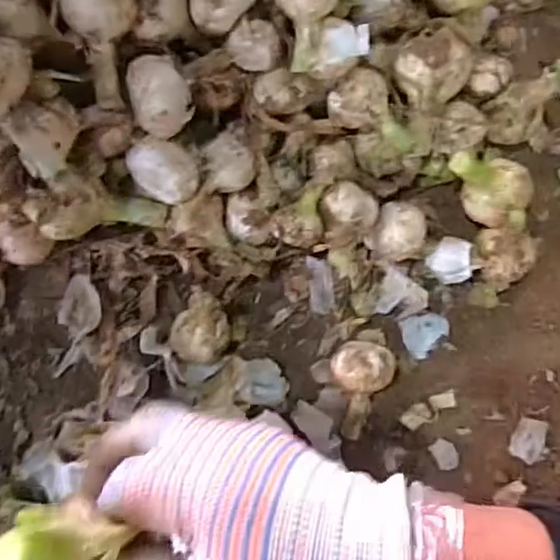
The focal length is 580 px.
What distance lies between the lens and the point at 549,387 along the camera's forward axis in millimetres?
541

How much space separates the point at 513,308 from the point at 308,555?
0.383 meters

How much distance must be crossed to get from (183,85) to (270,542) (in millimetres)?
319

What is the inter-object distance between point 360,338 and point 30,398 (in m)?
0.288

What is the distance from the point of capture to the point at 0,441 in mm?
521

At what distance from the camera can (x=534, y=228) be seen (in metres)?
0.550

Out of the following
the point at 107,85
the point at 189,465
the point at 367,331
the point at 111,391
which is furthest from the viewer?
the point at 367,331

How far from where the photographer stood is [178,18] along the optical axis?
0.425m

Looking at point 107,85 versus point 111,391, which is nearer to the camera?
point 107,85

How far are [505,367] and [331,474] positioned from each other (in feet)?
1.108

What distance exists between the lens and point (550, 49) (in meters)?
0.564

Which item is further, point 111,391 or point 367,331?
point 367,331

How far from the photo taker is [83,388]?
0.526 metres

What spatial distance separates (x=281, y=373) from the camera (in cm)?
52.2

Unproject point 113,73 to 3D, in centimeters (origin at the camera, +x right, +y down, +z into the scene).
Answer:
(-12.0, -15.0, 41.4)

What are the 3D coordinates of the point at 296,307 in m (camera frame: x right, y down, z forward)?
(0.016, 0.023, 0.539)

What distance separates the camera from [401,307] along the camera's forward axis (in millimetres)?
524

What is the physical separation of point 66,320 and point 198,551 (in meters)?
0.322

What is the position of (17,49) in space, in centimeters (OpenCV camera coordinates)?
(-16.7, -14.7, 36.5)

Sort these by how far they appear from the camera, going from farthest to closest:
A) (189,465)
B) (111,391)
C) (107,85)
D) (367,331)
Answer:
1. (367,331)
2. (111,391)
3. (107,85)
4. (189,465)

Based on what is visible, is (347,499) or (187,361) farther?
(187,361)

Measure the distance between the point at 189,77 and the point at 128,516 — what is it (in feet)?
1.028

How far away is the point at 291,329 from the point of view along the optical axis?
0.539 m
